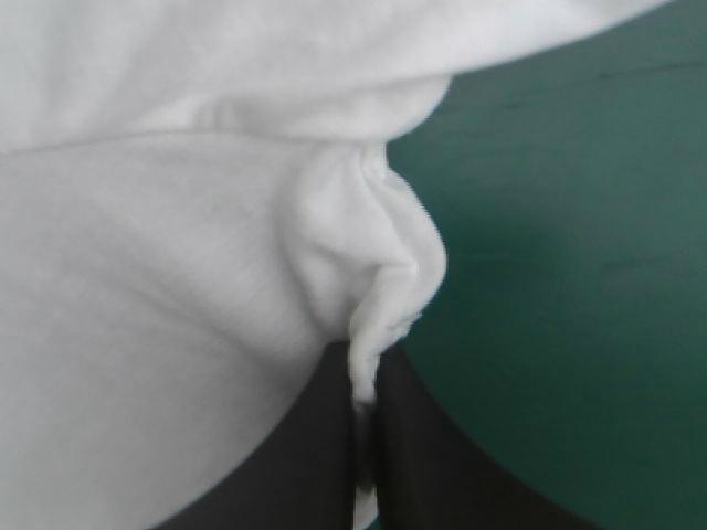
The extra depth of pixel <118, 487> over pixel <256, 129> is 26 millimetres.
Pixel <143, 245> has a depth from the camera of 118 millimetres.
From where the picture was taken, pixel <394, 178> is about 119 millimetres away.
In camera coordinates, pixel <45, 395> has a depth of 130 millimetres.
The depth at pixel <611, 286> is 133 millimetres.
The range from the camera to pixel <561, 172> is 123 millimetres.
